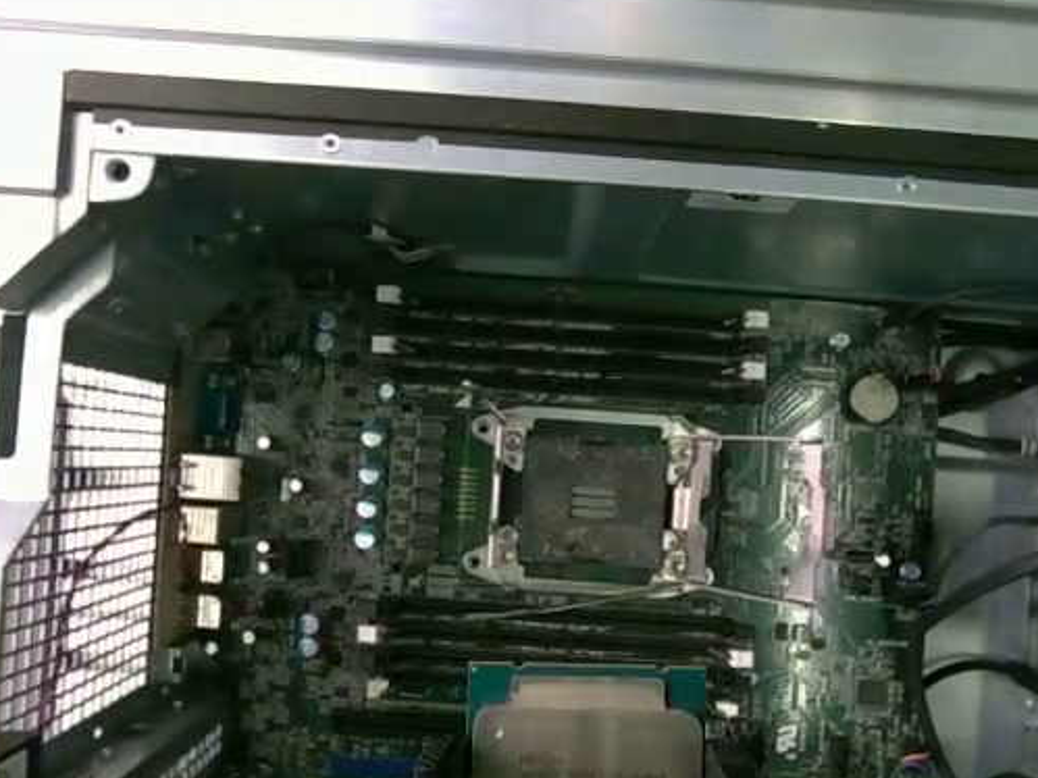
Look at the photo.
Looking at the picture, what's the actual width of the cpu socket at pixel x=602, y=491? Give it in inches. 3.4 inches
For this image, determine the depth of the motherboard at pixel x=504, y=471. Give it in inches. 13.5 inches
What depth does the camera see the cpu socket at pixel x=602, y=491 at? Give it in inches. 13.5 inches
